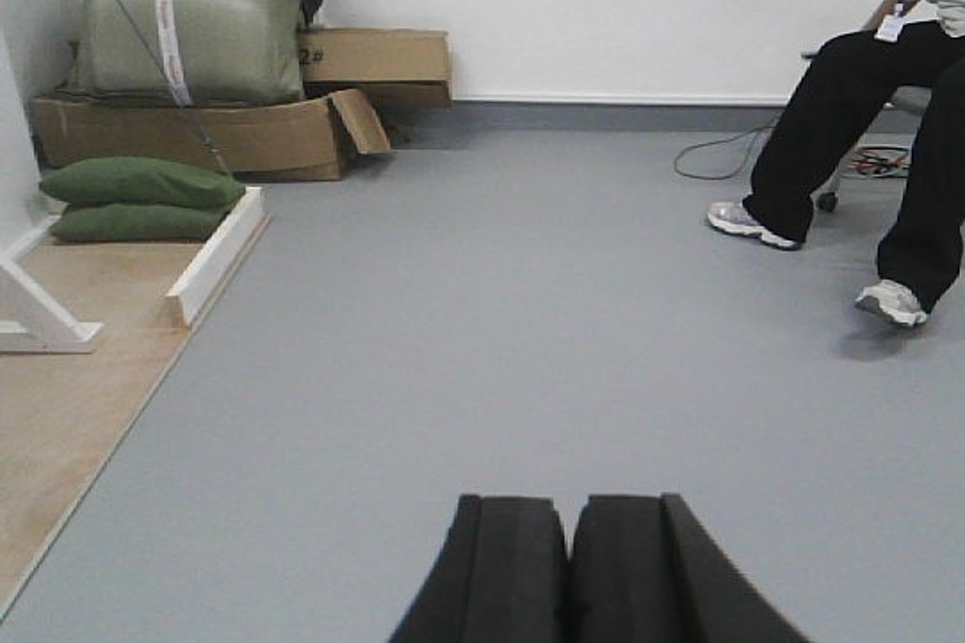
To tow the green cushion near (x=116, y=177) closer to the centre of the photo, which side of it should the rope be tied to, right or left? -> Right.
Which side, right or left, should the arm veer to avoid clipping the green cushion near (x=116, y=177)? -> Right.
